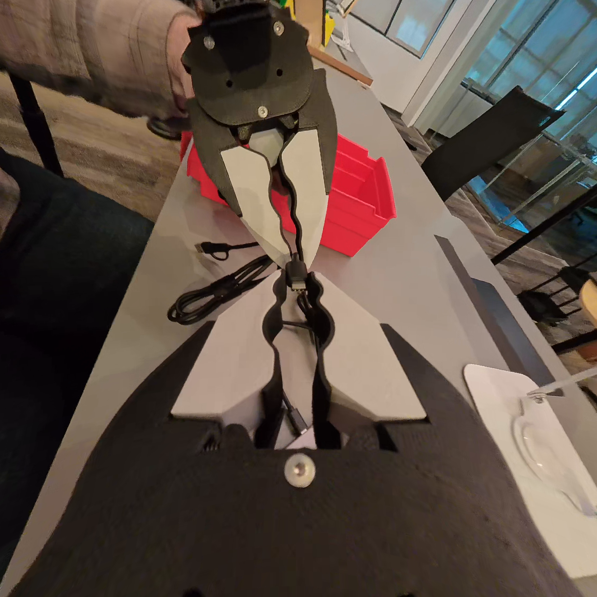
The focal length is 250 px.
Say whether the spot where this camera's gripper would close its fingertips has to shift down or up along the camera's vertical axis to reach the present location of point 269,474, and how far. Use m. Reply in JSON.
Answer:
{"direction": "down", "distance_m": 0.050}

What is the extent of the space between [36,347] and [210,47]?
33.0 centimetres

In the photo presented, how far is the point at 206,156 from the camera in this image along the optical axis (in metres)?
0.158

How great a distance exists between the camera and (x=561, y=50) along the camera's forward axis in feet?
12.600

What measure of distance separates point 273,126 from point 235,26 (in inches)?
1.96

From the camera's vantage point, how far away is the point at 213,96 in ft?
0.484

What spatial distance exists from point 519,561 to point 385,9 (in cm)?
554.8

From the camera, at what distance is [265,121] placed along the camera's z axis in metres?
0.156

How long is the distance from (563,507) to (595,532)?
0.140 ft

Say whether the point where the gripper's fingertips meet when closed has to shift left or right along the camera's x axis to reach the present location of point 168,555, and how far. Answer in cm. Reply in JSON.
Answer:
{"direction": "left", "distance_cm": 2.1}

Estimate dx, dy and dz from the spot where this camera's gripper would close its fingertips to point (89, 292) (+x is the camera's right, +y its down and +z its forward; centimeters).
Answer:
(-25.5, 0.8, 15.3)

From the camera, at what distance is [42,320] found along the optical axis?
0.947 ft

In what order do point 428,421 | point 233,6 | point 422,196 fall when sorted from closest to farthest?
point 428,421, point 233,6, point 422,196

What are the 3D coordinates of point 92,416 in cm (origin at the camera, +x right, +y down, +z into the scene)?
(-15.9, 9.1, 19.4)

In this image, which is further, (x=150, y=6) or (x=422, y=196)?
(x=422, y=196)

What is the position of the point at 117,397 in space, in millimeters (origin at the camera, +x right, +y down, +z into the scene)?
(-149, 82, 206)

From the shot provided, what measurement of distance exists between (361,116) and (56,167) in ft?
3.401

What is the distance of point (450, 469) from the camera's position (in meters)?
0.054

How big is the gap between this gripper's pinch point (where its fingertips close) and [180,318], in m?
0.144

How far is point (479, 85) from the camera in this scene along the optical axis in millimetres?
4142

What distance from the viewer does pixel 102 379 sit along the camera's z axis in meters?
0.210

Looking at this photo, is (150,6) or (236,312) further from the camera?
(150,6)

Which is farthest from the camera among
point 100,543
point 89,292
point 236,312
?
point 89,292

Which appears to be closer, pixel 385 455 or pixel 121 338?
pixel 385 455

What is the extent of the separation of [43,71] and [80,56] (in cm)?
3.9

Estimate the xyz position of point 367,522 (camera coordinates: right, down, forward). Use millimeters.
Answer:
(12, 39, 43)

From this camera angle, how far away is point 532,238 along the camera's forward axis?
1.514 meters
